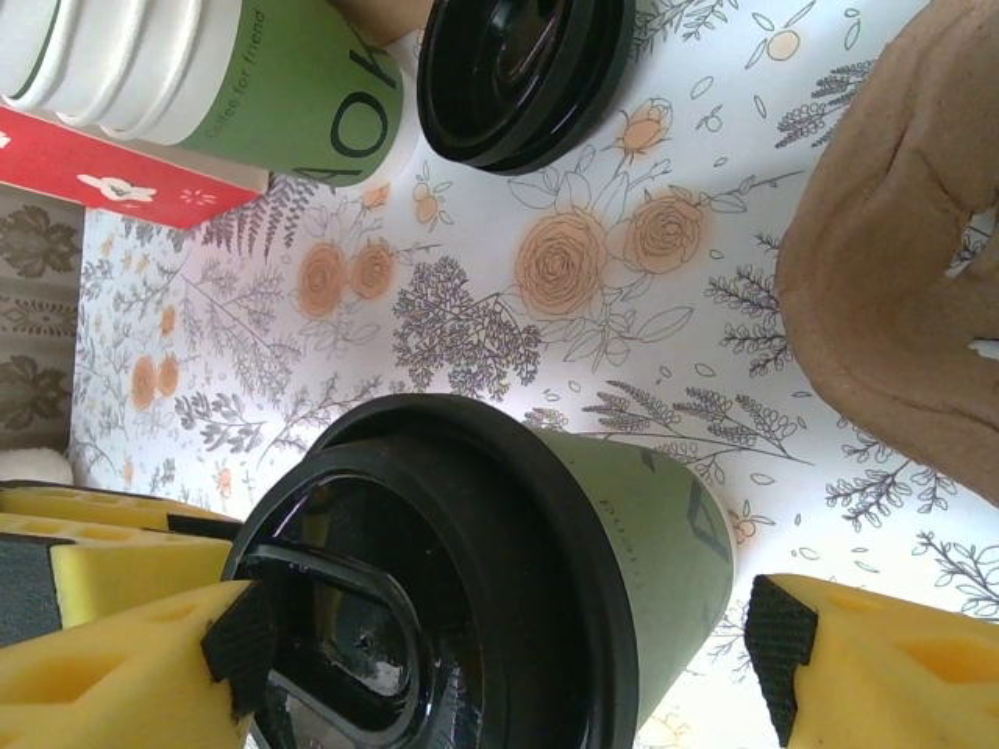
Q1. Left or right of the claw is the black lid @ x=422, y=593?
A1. Left, I think.

